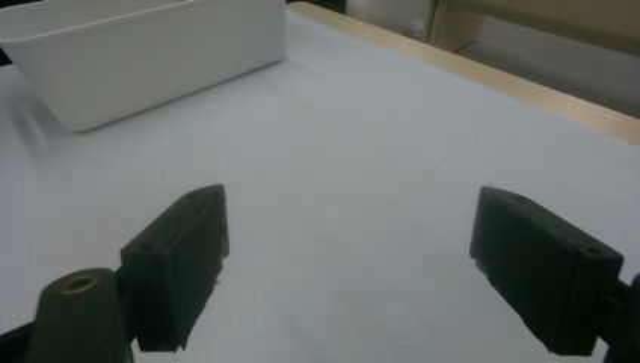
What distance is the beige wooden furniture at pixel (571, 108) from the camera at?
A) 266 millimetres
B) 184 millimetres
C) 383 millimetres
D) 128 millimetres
C

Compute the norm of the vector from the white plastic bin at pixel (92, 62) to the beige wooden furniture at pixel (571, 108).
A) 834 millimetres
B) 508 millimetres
B

